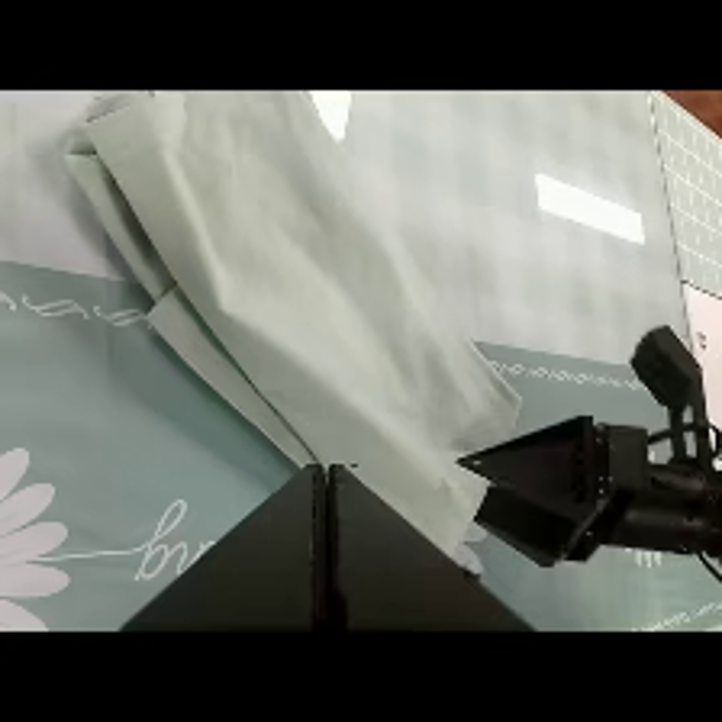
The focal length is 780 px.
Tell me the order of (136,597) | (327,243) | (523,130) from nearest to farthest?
(136,597) → (327,243) → (523,130)

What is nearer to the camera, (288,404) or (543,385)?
(288,404)

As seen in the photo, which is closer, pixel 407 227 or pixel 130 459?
pixel 130 459

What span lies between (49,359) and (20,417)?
3.1 centimetres

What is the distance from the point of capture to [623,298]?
30.86 inches

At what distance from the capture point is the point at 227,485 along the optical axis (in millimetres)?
408

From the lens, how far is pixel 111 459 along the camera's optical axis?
36.5 centimetres

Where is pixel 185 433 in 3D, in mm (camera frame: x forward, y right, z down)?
(396, -77, 31)

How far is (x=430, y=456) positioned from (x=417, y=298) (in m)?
0.11

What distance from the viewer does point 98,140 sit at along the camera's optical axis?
0.39 meters

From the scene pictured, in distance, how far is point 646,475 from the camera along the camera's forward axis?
0.43 metres

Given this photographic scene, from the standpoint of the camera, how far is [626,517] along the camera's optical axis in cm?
43.4

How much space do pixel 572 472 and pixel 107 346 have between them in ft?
0.86

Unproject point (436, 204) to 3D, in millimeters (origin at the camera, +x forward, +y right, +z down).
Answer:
(586, 76, -128)

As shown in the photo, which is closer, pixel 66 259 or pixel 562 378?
pixel 66 259

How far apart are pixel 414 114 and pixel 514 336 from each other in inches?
7.56

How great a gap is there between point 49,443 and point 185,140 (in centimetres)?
18.6

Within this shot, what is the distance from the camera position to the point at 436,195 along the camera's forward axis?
0.59m

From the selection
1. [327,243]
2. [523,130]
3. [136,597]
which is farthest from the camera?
[523,130]

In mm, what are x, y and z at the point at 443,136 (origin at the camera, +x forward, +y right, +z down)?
(605, 84, -185)

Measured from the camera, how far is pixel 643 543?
44.8 centimetres

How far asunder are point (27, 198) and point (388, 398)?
25.2 centimetres

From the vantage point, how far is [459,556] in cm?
53.0
